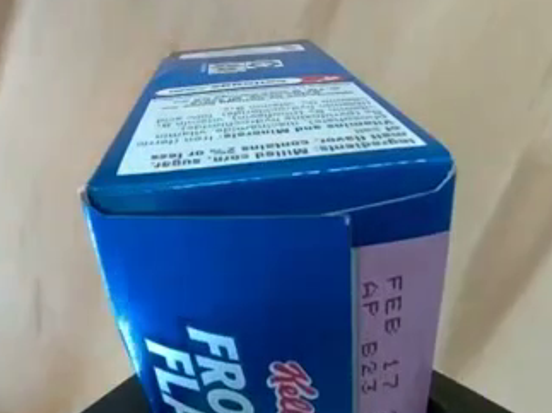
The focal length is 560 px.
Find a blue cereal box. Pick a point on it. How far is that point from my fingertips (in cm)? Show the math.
Where the fingertips would meet: at (292, 383), depth ≈ 11.0 cm
Blue cereal box: at (269, 193), depth ≈ 5.7 cm
Ahead = object depth − fingertip depth = 5.7 − 11.0 = -5.3 cm
Right of the fingertips ≈ -0.7 cm
Down from the fingertips ≈ -2.9 cm
Straight-line distance = √(ahead² + right² + down²) = √((-5.3)² + (-0.7)² + (-2.9)²) = 6.1 cm
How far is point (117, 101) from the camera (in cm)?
18.8
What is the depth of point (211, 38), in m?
0.185
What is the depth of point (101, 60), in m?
0.184
